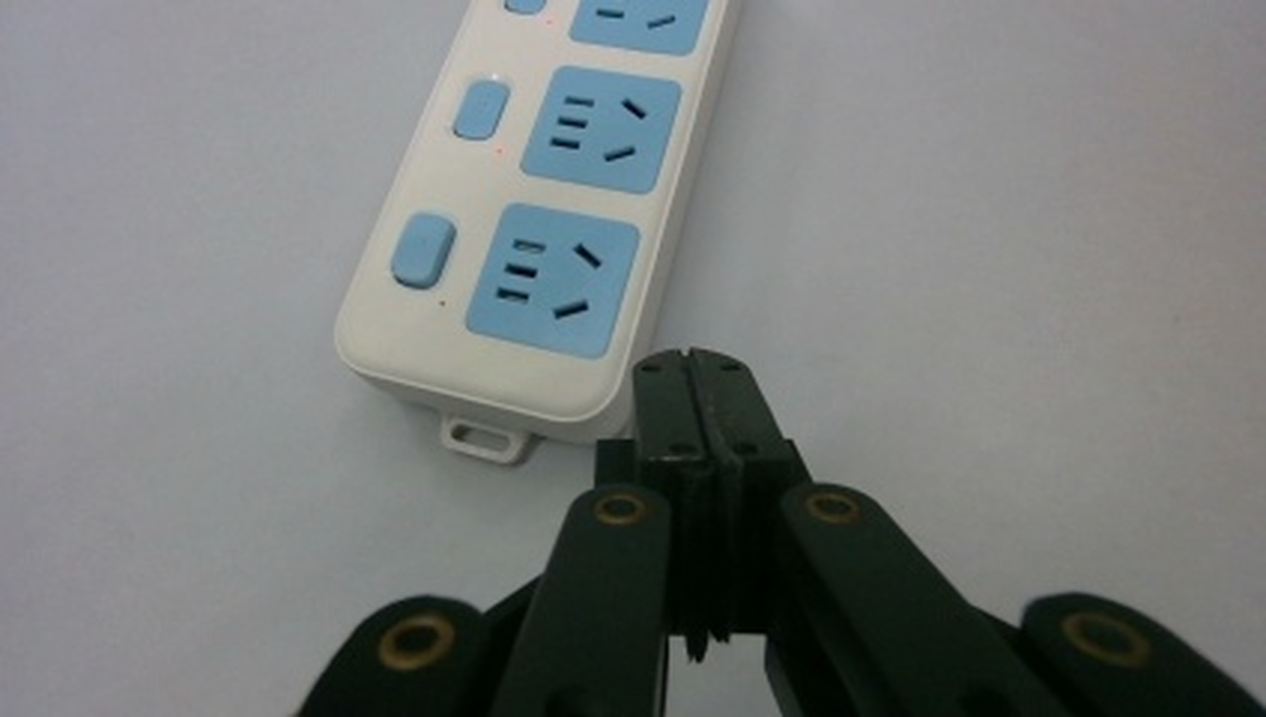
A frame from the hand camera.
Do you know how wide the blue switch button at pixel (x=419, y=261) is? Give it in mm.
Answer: 13 millimetres
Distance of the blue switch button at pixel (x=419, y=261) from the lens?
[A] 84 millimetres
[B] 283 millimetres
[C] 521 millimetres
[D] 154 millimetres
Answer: [D] 154 millimetres
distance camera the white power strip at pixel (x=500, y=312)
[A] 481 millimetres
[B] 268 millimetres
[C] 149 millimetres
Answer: [C] 149 millimetres
